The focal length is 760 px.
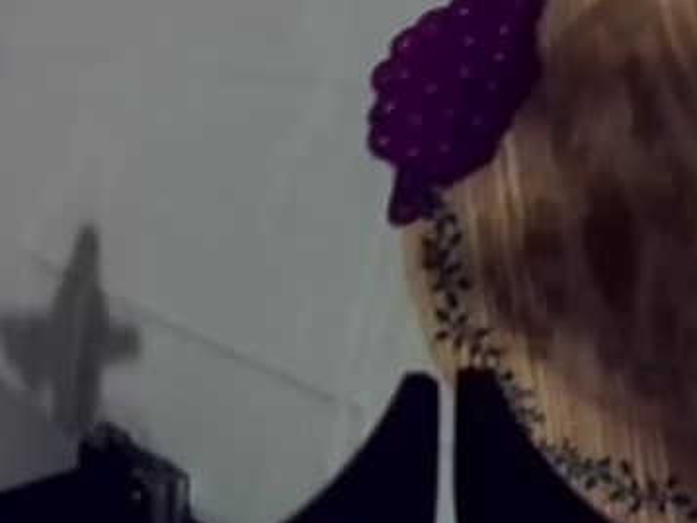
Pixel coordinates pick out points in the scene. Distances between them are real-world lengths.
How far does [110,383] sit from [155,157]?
6.81 inches

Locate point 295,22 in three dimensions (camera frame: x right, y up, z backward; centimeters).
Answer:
(-3.4, 14.0, -43.5)

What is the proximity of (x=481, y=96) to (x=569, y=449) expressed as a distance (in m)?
0.168

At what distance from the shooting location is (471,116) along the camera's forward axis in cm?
32.1

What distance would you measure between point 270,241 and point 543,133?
178mm

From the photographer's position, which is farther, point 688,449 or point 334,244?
point 334,244

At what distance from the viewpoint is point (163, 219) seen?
50.5 centimetres

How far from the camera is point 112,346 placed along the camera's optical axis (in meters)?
0.545

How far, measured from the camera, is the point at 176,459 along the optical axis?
1.670ft

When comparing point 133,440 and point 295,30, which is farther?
point 133,440

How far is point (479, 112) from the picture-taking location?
322mm

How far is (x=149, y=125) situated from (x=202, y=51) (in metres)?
0.068

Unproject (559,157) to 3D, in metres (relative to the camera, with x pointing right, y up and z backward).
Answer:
(0.098, 0.049, -0.343)

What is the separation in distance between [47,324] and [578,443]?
1.462ft

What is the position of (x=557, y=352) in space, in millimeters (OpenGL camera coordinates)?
(97, -43, -345)

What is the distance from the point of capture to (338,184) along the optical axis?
41.9 cm

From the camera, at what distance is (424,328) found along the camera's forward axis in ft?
1.244

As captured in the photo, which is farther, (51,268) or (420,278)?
(51,268)

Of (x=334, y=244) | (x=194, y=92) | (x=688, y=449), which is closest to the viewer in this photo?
(x=688, y=449)

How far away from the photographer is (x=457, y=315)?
0.371 m

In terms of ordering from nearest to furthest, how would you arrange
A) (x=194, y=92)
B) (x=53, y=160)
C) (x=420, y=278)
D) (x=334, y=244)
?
1. (x=420, y=278)
2. (x=334, y=244)
3. (x=194, y=92)
4. (x=53, y=160)

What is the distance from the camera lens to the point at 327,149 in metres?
0.424
